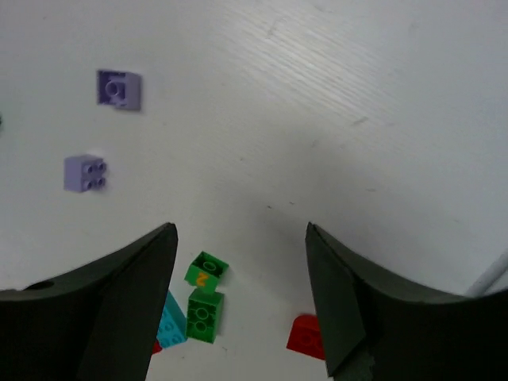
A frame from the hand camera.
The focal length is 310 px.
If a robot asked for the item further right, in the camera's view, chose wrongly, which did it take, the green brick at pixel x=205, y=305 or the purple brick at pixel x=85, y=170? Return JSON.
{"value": "the purple brick"}
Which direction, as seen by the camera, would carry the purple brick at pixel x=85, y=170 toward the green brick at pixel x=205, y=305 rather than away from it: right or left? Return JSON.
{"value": "right"}
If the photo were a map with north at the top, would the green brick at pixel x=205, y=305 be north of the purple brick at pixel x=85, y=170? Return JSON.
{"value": "no"}
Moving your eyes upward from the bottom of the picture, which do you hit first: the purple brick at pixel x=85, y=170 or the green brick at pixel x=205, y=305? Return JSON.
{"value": "the green brick"}
